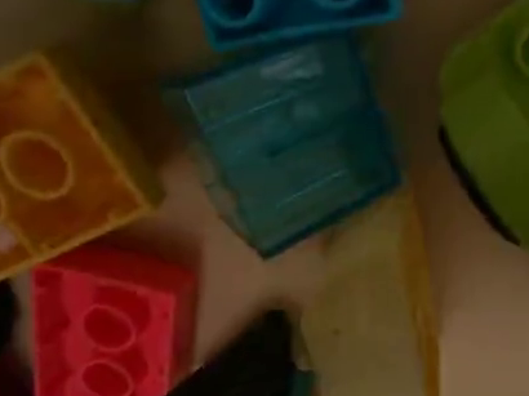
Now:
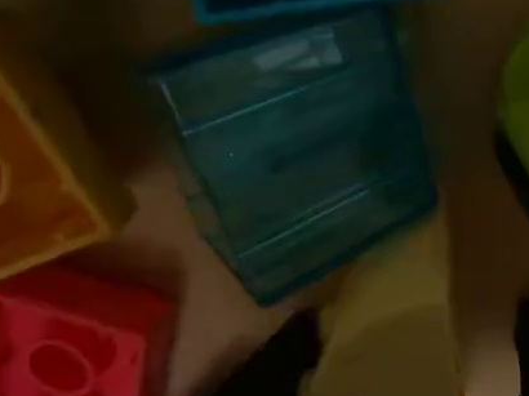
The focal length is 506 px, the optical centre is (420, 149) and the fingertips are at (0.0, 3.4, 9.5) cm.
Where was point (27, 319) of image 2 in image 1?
[82, 287]
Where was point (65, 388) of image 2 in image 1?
[113, 344]
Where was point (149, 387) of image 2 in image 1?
[178, 341]
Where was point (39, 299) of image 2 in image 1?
[91, 270]
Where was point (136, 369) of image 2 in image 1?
[168, 324]
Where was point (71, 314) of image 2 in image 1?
[116, 281]
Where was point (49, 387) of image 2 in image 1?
[101, 344]
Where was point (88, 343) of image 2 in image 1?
[130, 306]
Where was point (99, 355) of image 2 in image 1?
[139, 315]
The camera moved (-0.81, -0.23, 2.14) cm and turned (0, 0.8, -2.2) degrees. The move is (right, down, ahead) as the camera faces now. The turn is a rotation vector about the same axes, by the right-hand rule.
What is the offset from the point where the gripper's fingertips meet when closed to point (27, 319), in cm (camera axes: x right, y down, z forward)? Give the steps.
In image 1: (82, 287)
Lens distortion: small
Without the rotation = (82, 287) rotated by (0, -0.8, 2.2) degrees = (67, 275)
Disparity in y = 275 − 319 = -44 px
Pixels from centre = 275 − 149 = 126 px
Depth = (focal length × move down − pixels from centre × move ahead) ÷ disparity = (506 × (-0.23) − 126 × 2.14) ÷ (-44) = (-116.38 − 269.64) ÷ (-44) = -386.02 ÷ (-44) = 8.8 cm
Right of the camera = (x − centre x) × depth ÷ focal length = (27 − 420) × 8.8 ÷ 506 = -6.8 cm
Down from the camera = (y − centre y) × depth ÷ focal length = (319 − 149) × 8.8 ÷ 506 = 3.0 cm
From the fingertips = (right, down, depth) − fingertips = (-6.8, 3.0, 8.8) − (0.0, 3.4, 9.5) = (-6.8, -0.4, -0.7) cm
Is that point where the fingertips would close? no
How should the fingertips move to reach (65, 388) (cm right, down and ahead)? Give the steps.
In image 1: (113, 344)
Lens distortion: small
Without the rotation = (113, 344) rotated by (0, -0.8, 2.2) degrees = (96, 334)
Disparity in y = 334 − 388 = -54 px
Pixels from centre = 334 − 149 = 185 px
Depth = (focal length × move down − pixels from centre × move ahead) ÷ disparity = (506 × (-0.23) − 185 × 2.14) ÷ (-54) = (-116.38 − 395.9) ÷ (-54) = -512.28 ÷ (-54) = 9.5 cm
Right of the camera = (x − centre x) × depth ÷ focal length = (65 − 420) × 9.5 ÷ 506 = -6.7 cm
Down from the camera = (y − centre y) × depth ÷ focal length = (388 − 149) × 9.5 ÷ 506 = 4.5 cm
From the fingertips = (right, down, depth) − fingertips = (-6.7, 4.5, 9.5) − (0.0, 3.4, 9.5) = (-6.7, 1.1, 0.0) cm
Is that point where the fingertips would close? no
